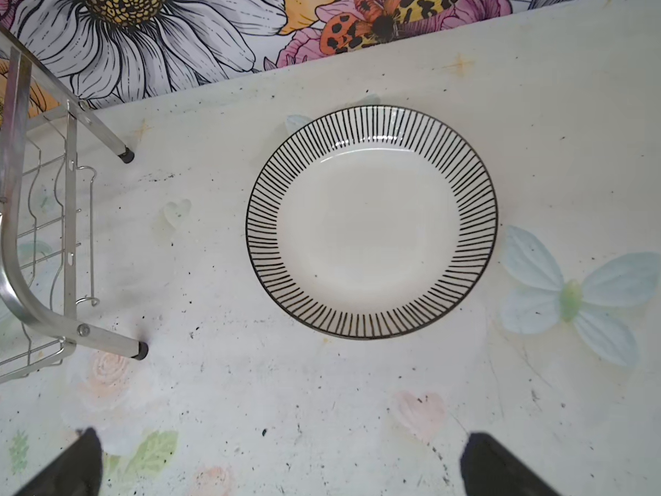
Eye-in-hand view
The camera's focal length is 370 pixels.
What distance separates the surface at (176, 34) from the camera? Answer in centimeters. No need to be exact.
40

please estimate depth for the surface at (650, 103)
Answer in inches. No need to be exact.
14

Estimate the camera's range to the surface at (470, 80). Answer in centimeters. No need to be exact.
39

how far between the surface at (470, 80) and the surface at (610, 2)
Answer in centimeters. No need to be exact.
15

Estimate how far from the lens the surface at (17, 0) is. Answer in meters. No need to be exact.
0.34

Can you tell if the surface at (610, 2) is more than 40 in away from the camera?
Nope

